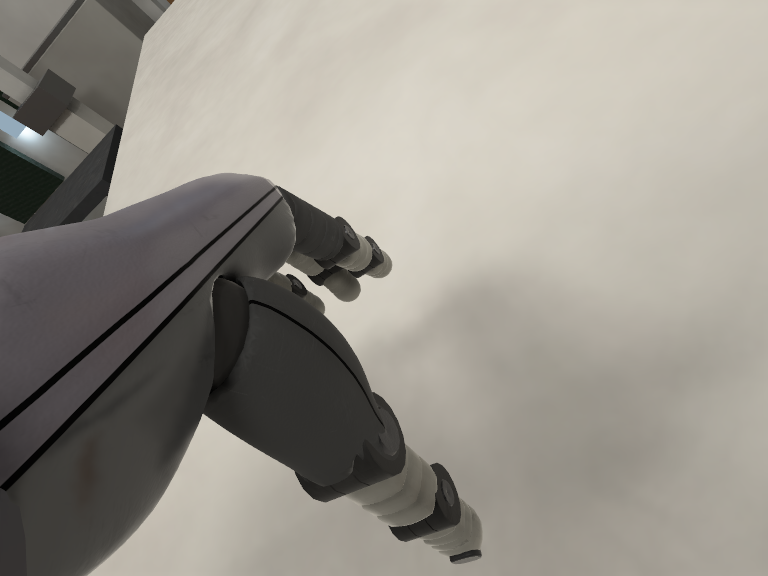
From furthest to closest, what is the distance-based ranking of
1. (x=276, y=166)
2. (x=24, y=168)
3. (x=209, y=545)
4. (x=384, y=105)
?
(x=24, y=168) → (x=276, y=166) → (x=384, y=105) → (x=209, y=545)

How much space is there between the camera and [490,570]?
244mm

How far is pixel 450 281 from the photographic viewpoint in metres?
0.35

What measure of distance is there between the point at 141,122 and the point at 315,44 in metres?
0.78

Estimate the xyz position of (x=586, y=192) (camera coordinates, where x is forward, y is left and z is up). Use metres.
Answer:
(0.315, -0.153, 0.072)

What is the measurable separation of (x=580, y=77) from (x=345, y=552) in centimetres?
43.1

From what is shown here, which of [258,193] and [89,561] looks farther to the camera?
[258,193]

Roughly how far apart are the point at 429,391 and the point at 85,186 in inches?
91.50

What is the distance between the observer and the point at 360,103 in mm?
562

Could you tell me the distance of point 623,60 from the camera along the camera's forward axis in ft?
1.14

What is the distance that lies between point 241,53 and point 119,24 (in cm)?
237.9

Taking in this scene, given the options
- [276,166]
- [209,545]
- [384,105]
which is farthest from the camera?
[276,166]

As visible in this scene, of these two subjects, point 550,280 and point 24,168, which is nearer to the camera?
point 550,280

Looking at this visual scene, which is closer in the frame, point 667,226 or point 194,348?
point 194,348

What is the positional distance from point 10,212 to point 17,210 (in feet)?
0.24

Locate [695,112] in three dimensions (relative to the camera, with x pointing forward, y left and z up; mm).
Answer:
(294, -220, 124)

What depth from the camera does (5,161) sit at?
416.7 cm

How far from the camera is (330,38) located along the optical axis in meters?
0.71

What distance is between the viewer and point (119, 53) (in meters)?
2.71

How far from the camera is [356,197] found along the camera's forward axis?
475 millimetres

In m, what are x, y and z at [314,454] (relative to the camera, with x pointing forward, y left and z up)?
(0.086, 0.014, -0.034)

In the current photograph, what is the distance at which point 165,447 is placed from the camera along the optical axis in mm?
58

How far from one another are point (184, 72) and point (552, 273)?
4.227 ft
